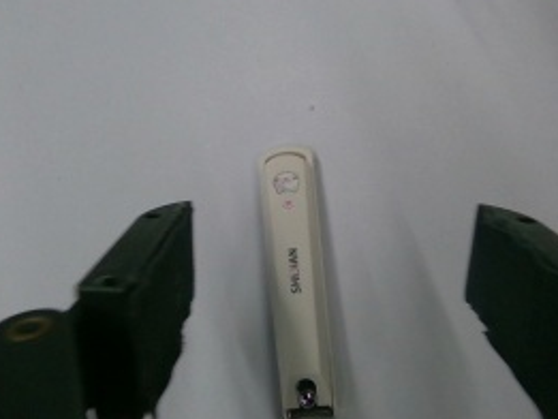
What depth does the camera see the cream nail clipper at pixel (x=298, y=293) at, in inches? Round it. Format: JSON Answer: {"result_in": 5}
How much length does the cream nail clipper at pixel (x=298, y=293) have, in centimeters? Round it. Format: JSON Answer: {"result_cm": 7}
